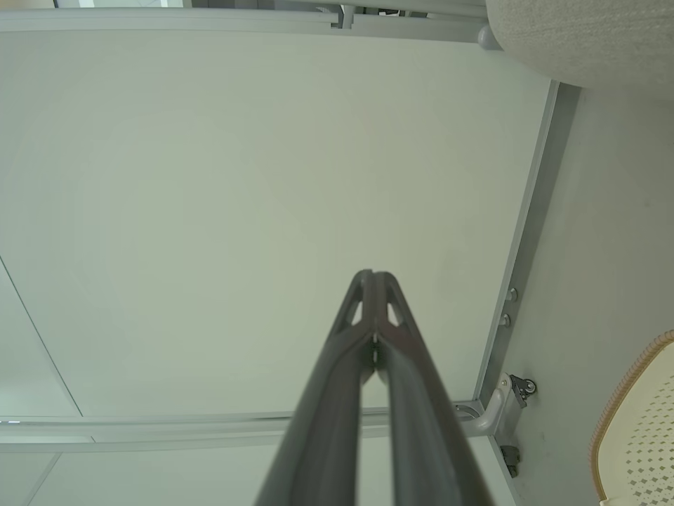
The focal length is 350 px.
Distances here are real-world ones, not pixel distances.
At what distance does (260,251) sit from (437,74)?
0.508 meters

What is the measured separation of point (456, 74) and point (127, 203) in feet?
2.262

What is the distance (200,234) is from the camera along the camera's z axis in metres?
0.768

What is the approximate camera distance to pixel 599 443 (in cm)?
40.6

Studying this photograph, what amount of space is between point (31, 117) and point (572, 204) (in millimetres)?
1050

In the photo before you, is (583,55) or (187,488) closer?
(583,55)

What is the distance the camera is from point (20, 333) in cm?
84.6

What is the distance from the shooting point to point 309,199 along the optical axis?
72.7cm

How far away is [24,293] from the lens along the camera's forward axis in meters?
0.810

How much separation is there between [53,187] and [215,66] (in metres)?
0.415

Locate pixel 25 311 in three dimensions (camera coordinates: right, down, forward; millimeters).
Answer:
(-734, 139, 837)

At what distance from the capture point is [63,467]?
882mm

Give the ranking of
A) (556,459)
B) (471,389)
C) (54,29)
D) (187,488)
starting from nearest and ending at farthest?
(54,29) → (556,459) → (187,488) → (471,389)

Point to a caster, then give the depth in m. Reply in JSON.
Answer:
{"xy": [527, 386], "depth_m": 0.787}

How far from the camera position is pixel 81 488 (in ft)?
2.762

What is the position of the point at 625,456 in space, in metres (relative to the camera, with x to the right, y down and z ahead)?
(0.371, 0.262, 0.401)

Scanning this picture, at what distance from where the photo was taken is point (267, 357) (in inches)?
37.15

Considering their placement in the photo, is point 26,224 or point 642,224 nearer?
point 642,224
